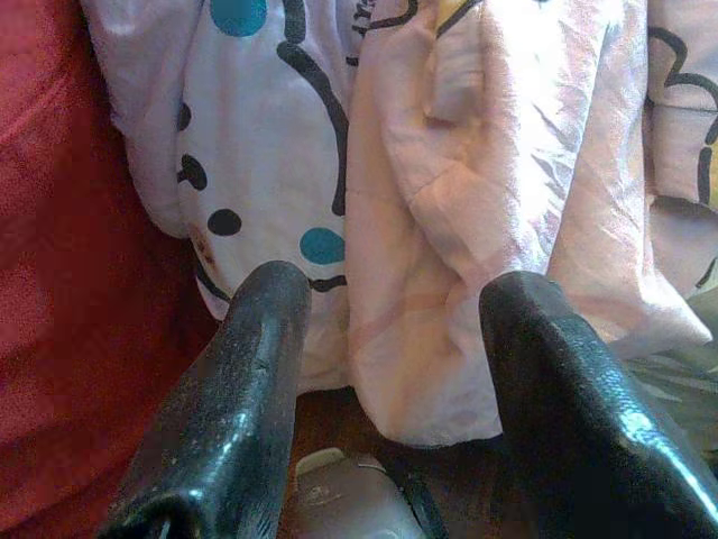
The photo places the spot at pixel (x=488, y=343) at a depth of 4 inches.
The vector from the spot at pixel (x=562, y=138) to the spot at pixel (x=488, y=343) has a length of 5 inches.
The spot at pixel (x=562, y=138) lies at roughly 7 inches from the camera.
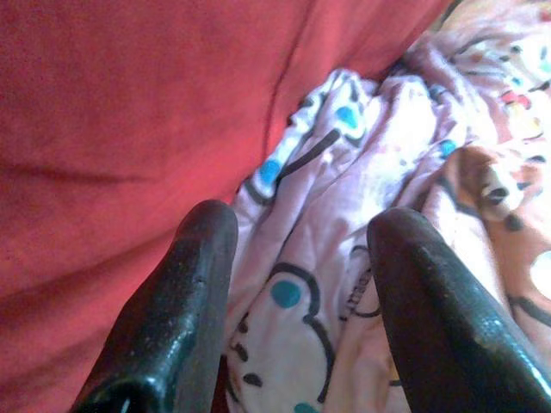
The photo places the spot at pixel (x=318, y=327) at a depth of 13 inches.
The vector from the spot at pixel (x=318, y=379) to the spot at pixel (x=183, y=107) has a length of 12 inches.
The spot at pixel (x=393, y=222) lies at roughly 4 inches from the camera.
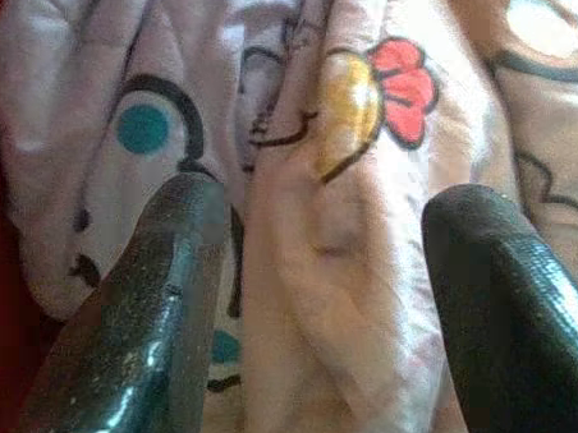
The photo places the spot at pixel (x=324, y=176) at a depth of 8 inches.
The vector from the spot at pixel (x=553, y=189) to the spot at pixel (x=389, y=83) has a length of 4 inches.
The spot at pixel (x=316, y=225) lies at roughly 9 inches from the camera.
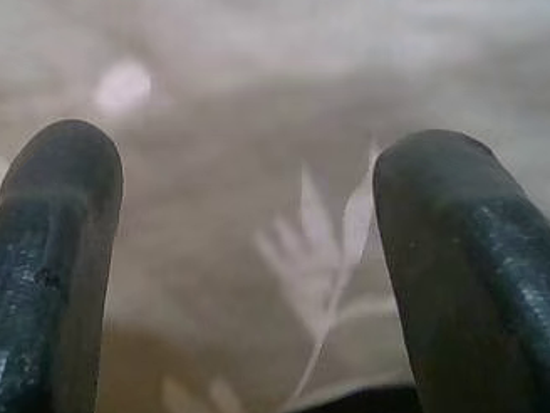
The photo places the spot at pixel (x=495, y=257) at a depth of 3 inches.
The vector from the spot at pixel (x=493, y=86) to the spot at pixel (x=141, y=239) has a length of 5 inches.
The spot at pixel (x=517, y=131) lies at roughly 10 inches from the camera.
